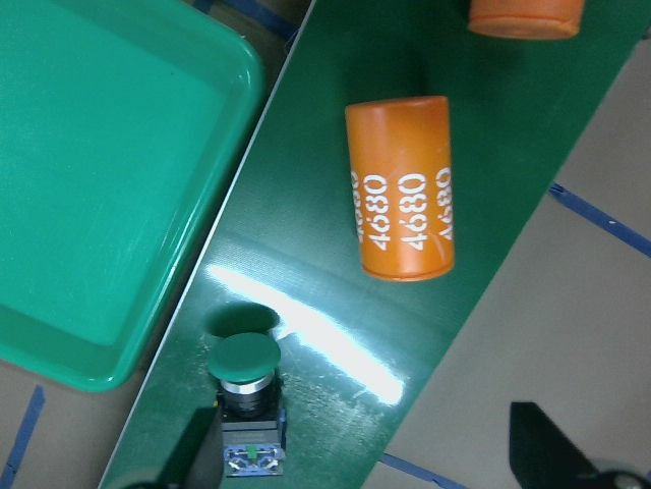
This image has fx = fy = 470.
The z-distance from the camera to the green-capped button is ten inches.
